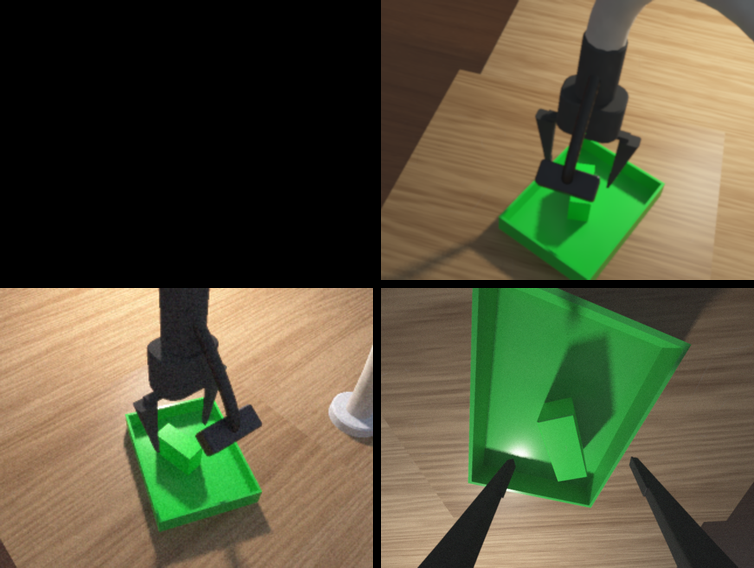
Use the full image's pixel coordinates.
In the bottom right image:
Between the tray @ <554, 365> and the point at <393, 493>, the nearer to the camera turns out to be the tray @ <554, 365>.
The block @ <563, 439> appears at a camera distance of 127 millimeters.
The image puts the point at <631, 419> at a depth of 154 millimeters.
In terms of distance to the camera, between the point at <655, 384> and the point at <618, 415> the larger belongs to the point at <618, 415>.
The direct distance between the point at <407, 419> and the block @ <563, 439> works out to 179 millimeters.
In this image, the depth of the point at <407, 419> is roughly 170 millimeters.
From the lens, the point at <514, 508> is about 244 millimeters away.
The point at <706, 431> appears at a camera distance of 180 millimeters.
